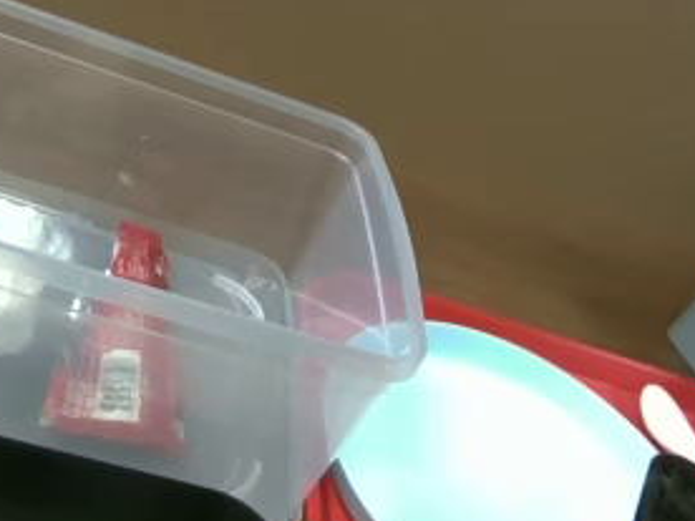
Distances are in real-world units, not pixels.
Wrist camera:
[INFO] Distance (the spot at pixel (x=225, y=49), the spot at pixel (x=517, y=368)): 30.4 cm
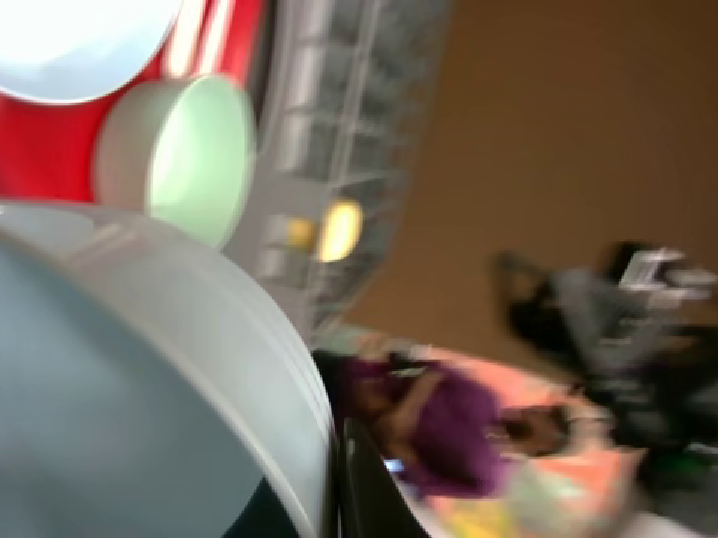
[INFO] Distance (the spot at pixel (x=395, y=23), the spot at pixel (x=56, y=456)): 67.1 cm
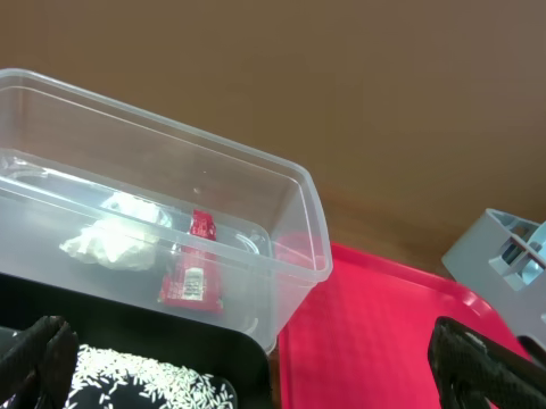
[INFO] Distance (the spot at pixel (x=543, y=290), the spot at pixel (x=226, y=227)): 36.8 cm
